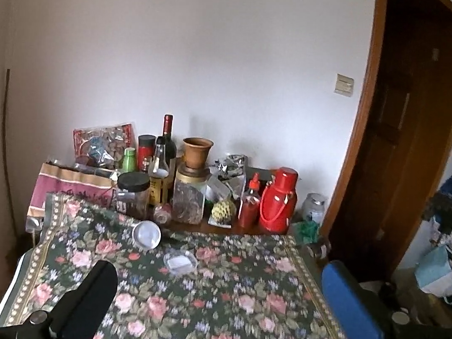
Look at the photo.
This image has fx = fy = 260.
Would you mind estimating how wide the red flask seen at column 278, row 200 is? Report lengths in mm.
Approximately 101 millimetres
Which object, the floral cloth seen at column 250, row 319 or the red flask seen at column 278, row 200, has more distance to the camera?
The red flask
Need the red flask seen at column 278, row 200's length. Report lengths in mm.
Approximately 195 millimetres
